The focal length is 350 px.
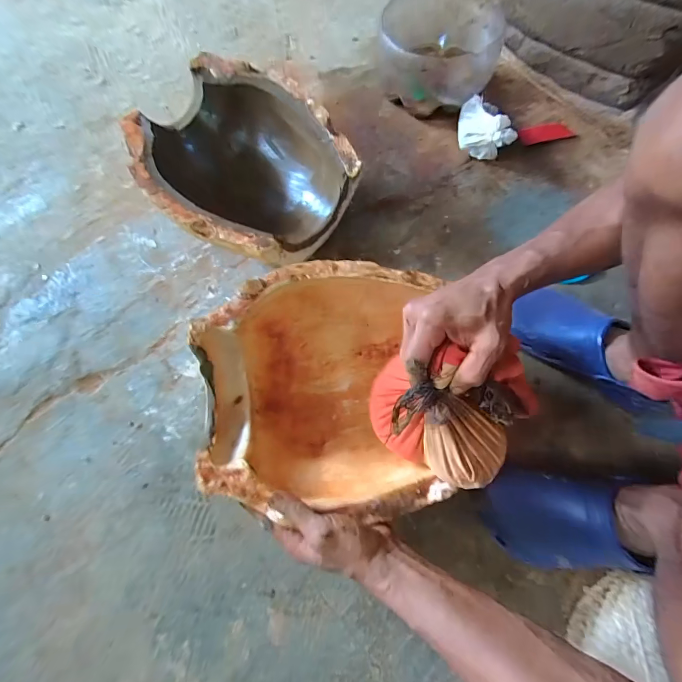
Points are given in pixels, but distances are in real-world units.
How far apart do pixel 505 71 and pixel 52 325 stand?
1.050 meters

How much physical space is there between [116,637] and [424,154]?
90.5cm

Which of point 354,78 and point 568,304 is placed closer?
point 568,304

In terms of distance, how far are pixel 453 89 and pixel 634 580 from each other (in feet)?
2.716

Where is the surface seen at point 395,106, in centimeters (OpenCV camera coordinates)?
(11.7, -50.1, 73.0)

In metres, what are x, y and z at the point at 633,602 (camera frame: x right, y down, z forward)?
(0.342, 0.305, 0.400)

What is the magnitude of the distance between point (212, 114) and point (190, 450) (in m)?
0.549

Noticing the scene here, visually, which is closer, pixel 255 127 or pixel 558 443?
pixel 558 443

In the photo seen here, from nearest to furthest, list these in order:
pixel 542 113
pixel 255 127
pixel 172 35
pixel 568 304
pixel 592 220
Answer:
1. pixel 592 220
2. pixel 568 304
3. pixel 255 127
4. pixel 542 113
5. pixel 172 35

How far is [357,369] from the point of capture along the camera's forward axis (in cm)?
52.1

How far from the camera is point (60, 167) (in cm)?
73.7

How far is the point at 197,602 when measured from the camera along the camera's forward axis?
446 millimetres

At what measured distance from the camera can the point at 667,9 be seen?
552 millimetres

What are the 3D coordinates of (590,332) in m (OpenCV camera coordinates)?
(0.336, -0.013, 0.457)

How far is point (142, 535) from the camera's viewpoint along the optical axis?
0.481 meters

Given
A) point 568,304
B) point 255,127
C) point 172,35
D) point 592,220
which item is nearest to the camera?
point 592,220

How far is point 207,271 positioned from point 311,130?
0.975ft

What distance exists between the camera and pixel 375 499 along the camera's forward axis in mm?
370

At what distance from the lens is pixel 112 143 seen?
753 millimetres

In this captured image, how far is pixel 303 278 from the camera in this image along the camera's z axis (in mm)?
430

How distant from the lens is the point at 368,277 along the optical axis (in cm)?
43.7

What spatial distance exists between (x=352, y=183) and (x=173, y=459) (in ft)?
1.631

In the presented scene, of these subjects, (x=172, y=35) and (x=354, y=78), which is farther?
(x=172, y=35)
